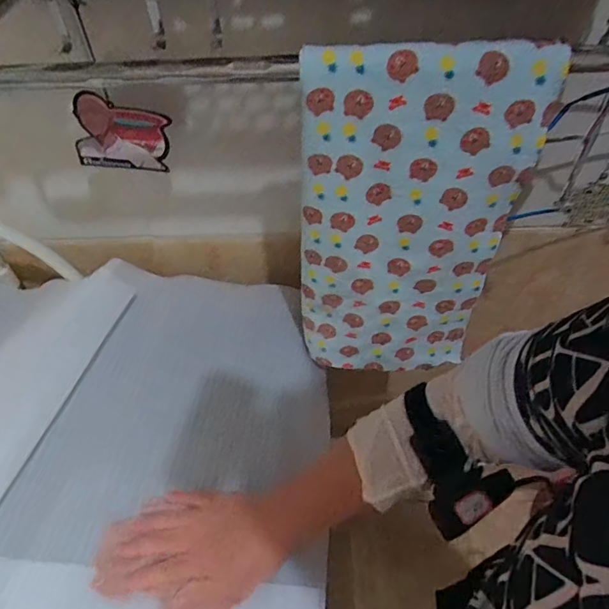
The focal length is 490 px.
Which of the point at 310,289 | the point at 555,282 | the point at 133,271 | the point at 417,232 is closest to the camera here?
the point at 417,232

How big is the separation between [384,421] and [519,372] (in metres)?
0.122

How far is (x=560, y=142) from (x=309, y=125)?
11.42 inches

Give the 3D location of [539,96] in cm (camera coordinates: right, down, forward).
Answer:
(17.4, -15.4, 36.5)

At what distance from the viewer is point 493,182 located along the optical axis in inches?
16.09

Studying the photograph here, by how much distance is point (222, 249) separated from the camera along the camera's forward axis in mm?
684

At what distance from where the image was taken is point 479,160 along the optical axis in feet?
1.306

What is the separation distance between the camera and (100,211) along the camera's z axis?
637 millimetres

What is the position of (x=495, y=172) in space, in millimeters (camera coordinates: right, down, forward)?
(156, -108, 401)

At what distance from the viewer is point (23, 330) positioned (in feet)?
1.867

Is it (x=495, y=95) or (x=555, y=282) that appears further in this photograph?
(x=555, y=282)

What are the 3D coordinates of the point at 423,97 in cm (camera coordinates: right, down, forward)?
(8.9, -15.5, 36.9)

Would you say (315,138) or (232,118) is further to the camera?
(232,118)

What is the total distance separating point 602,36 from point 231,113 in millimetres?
358

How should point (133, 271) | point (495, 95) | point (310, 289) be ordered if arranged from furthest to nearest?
1. point (133, 271)
2. point (310, 289)
3. point (495, 95)

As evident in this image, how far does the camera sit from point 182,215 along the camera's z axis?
2.117 feet

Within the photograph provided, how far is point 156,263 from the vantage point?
0.700 meters

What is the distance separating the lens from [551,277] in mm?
706

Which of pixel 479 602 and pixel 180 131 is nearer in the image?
pixel 479 602

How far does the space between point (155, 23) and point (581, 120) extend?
1.330ft

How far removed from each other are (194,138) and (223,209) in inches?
3.98

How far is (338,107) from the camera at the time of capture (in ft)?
1.234

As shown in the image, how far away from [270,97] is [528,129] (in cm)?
26.2
